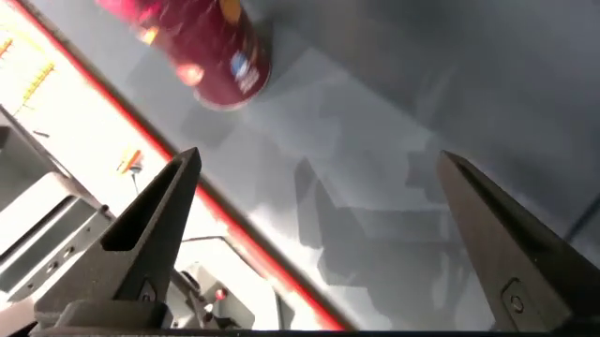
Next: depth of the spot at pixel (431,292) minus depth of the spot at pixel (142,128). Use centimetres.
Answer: About -6.1cm.
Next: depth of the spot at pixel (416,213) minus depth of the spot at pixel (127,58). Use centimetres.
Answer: About -7.8cm.
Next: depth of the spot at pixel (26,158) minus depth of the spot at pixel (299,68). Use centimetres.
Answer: About 18.2cm.
